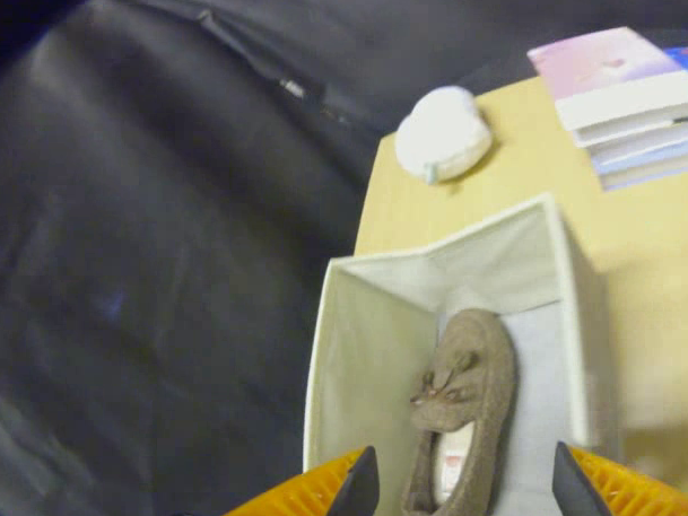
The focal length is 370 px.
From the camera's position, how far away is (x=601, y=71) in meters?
0.306

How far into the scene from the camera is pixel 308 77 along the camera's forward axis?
74.3 centimetres

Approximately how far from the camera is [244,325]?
2.003 ft

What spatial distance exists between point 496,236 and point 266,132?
61.9 cm

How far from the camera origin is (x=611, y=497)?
6.5 cm

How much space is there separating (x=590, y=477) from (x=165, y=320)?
58.5cm

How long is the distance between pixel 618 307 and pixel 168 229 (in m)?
0.623

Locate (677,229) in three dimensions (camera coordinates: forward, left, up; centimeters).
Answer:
(25.1, -30.9, 4.9)

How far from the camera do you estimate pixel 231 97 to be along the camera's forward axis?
0.646m

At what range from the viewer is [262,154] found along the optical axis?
2.315 ft

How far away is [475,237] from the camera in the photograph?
0.743 ft

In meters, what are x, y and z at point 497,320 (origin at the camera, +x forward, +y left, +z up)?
(0.328, -0.146, -0.067)

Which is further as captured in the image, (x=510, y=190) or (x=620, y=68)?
(x=510, y=190)

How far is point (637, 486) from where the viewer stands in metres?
0.065

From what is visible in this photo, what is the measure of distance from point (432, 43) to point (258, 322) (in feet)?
2.237

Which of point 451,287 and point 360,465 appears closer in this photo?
point 360,465

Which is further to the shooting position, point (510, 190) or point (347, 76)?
point (347, 76)

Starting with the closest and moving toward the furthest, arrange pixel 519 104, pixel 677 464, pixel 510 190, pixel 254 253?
pixel 677 464, pixel 510 190, pixel 519 104, pixel 254 253

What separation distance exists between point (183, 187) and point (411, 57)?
1.687ft

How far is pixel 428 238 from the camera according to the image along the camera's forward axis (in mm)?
516

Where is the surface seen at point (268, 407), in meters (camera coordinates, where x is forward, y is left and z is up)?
(0.587, 0.147, -0.279)

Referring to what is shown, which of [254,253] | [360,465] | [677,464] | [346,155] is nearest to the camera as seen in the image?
[360,465]

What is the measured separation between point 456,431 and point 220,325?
430mm
